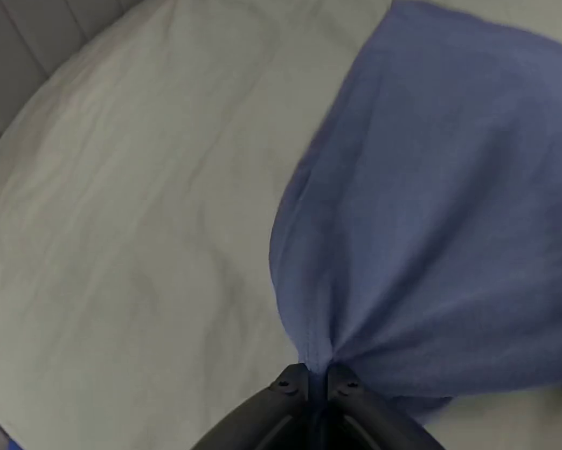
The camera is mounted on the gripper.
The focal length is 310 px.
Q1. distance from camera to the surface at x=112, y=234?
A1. 8.3 inches

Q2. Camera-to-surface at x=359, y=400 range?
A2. 3.0 inches

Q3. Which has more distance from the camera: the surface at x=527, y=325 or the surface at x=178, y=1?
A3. The surface at x=178, y=1

